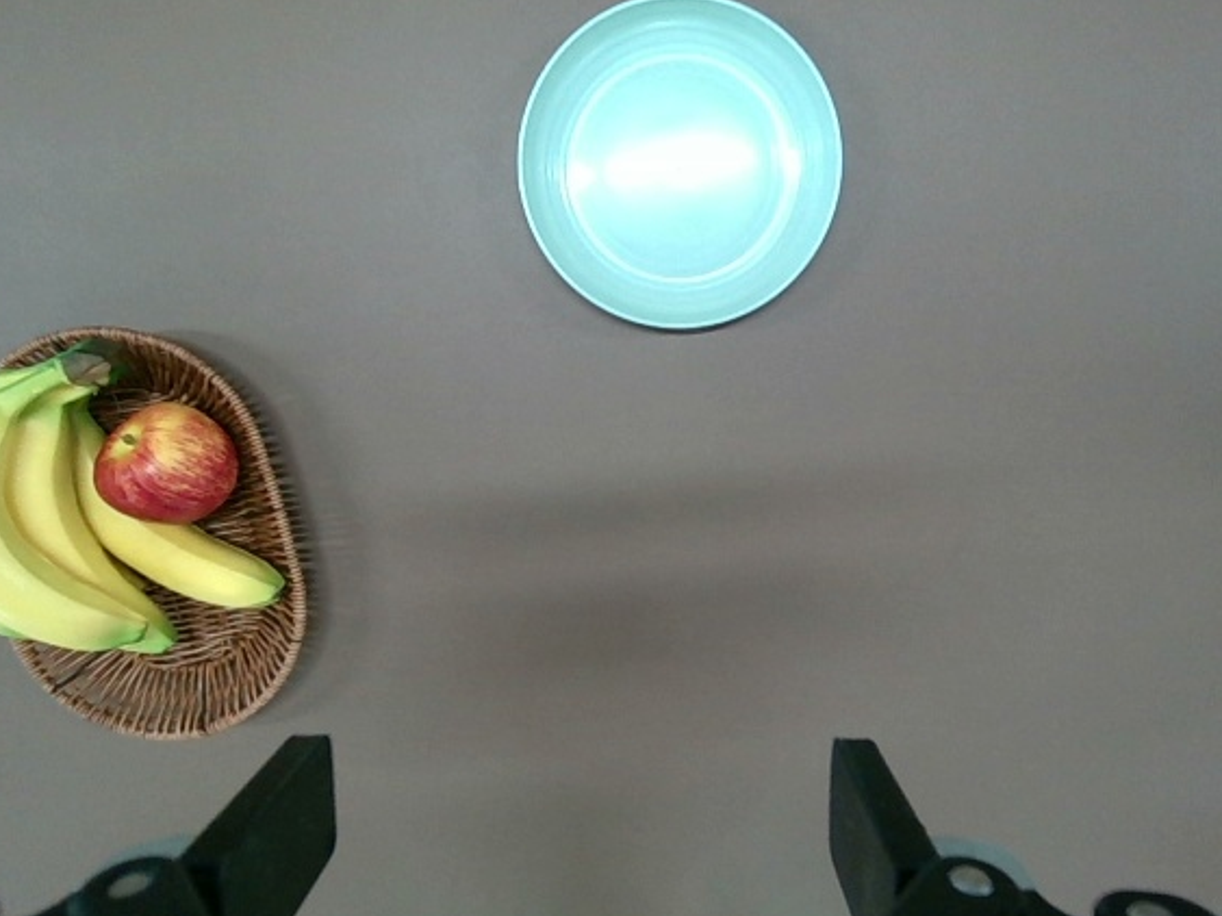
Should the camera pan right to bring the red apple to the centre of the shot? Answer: no
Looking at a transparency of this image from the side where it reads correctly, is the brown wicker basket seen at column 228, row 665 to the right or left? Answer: left
